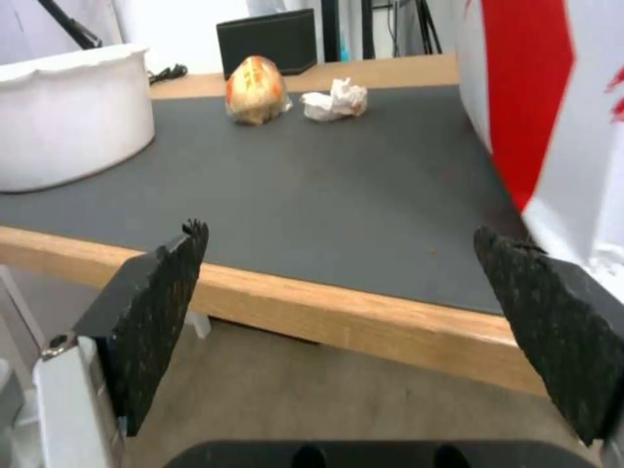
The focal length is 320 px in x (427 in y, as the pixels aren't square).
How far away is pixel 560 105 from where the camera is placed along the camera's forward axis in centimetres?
14.1

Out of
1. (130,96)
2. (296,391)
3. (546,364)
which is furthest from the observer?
(296,391)

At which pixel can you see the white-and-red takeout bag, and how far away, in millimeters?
(552, 110), 145 millimeters

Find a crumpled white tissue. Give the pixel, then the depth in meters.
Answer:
(334,99), 0.383 meters

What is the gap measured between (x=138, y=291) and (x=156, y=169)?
30.0cm

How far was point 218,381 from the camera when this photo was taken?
110.8 cm

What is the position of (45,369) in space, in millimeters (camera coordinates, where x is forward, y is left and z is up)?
(61, 52, -20)

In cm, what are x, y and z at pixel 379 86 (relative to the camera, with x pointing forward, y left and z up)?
(50.7, -10.6, 17.7)

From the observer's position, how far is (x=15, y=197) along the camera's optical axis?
0.330 m

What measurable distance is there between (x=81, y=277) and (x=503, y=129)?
0.313m

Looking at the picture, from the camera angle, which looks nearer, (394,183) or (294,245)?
(294,245)

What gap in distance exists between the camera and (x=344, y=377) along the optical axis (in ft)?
3.538

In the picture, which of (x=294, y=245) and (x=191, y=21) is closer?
(x=294, y=245)

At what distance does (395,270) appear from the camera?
0.188 meters

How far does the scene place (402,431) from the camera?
0.935 meters

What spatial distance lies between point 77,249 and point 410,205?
0.258 meters

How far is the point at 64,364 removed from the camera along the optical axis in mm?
62

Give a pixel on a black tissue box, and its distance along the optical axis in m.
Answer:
(266, 39), 0.687 m

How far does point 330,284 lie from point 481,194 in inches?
5.29

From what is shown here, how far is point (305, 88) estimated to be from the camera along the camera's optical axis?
1.873 feet
